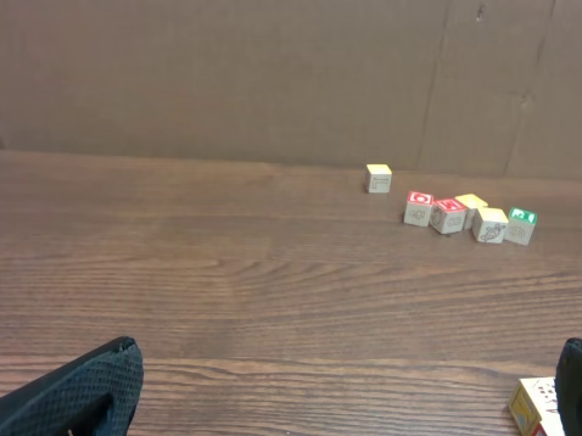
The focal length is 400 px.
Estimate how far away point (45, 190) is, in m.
0.484
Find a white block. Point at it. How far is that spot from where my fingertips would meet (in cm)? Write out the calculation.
Where the fingertips would meet: at (340, 360), depth ≈ 9.5 cm
White block: at (490, 223), depth ≈ 44.5 cm
Forward = object depth − fingertip depth = 44.5 − 9.5 = 35.0 cm
Right of the fingertips ≈ 16.5 cm
Down from the fingertips ≈ -3.0 cm
Straight-line distance = √(forward² + right² + down²) = √(35.0² + 16.5² + (-3.0)²) = 38.8 cm
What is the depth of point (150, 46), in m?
0.535
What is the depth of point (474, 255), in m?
0.435
